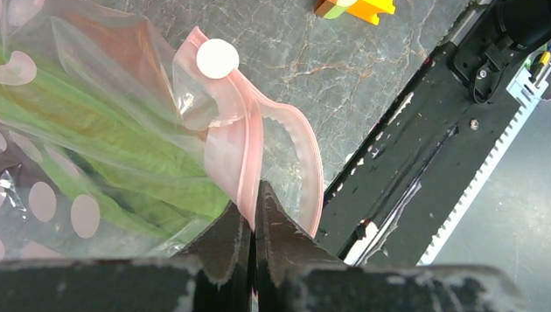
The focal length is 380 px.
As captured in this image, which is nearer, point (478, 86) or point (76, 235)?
point (76, 235)

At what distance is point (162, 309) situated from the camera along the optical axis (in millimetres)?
31

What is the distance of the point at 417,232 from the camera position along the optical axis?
0.39 meters

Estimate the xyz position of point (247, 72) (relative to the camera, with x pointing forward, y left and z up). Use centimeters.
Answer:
(34.7, 2.6, 7.8)

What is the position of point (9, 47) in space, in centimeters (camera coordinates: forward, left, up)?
(29.7, 22.0, 9.0)

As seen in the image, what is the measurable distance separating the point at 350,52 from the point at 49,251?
1.063 feet

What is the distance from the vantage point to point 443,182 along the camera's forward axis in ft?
1.31

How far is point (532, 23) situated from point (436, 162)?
0.17 m

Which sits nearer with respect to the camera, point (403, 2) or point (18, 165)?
point (18, 165)

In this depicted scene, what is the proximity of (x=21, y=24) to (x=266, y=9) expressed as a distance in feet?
0.70

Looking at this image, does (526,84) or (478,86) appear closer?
(478,86)

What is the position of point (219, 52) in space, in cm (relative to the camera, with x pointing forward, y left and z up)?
(15.3, 2.3, 4.3)

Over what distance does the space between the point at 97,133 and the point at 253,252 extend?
267mm

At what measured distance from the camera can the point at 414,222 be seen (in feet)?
1.27

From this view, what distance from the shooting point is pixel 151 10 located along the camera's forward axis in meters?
0.32

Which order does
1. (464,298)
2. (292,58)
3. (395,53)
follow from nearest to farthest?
(464,298) < (292,58) < (395,53)

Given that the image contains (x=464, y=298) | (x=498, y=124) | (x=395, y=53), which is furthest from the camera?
(x=498, y=124)

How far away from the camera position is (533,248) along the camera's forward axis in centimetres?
42.9

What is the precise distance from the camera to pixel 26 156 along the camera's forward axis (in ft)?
0.98

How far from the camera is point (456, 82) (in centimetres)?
41.1

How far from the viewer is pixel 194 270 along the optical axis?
1.37 inches

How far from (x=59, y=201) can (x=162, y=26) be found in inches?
6.80

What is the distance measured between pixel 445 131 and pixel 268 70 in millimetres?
200
